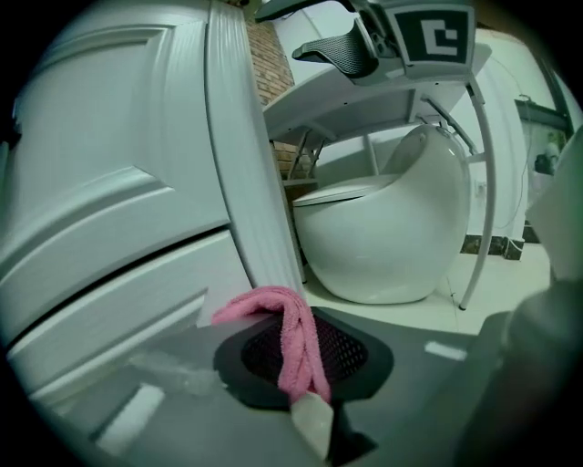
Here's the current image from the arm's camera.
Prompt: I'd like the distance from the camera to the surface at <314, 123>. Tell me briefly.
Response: Roughly 44.9 centimeters.

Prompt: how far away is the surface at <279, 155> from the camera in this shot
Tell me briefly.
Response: Somewhere near 62.0 centimeters.

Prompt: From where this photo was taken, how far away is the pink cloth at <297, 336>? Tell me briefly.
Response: Estimated at 8.2 centimeters.

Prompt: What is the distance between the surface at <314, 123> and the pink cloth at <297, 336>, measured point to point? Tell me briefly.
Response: 63.5 centimeters

